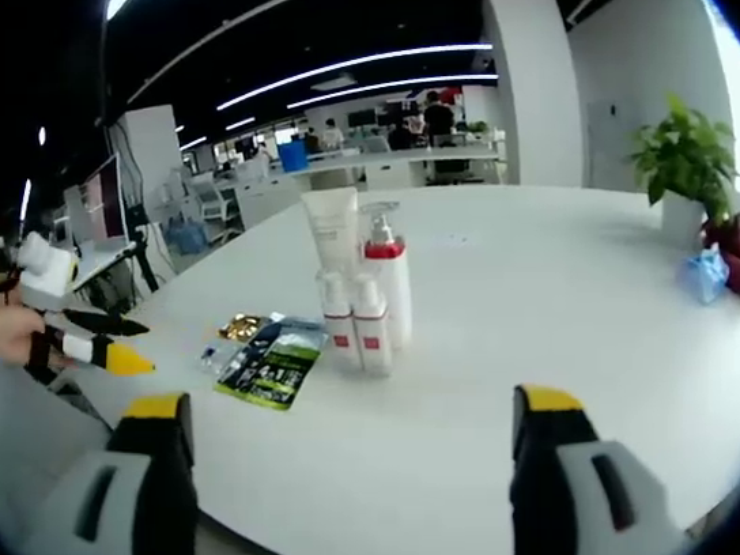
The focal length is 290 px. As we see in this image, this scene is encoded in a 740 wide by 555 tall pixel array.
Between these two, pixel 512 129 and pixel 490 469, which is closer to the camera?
pixel 490 469

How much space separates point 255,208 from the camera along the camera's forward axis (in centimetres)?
287.2

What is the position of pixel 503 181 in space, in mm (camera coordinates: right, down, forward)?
(1501, -1041, 2784)

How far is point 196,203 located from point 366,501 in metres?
3.856

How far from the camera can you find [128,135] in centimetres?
270.9

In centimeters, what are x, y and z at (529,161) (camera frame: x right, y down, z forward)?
(148.0, -103.7, 215.0)

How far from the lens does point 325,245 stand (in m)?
0.290

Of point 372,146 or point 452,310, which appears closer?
point 452,310

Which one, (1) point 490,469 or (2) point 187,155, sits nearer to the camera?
(1) point 490,469

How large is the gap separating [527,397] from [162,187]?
15.525ft

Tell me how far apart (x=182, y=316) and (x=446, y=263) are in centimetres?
50.1

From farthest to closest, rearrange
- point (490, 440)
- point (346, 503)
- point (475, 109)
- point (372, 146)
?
point (475, 109)
point (372, 146)
point (490, 440)
point (346, 503)

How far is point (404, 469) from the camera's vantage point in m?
0.191

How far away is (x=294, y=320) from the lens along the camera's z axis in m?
0.401

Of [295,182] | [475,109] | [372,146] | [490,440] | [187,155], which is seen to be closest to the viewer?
[490,440]

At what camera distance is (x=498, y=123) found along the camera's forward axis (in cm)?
512.9

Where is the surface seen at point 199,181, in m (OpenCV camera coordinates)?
(-2.168, -1.217, 3.015)

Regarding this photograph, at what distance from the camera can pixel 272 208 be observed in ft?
9.271

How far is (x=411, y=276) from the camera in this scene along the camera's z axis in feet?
1.544

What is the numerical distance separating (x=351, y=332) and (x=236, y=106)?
19.157 ft

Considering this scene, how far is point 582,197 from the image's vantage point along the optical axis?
0.772 m

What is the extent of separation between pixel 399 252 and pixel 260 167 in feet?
10.258

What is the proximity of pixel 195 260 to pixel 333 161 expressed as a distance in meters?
2.040
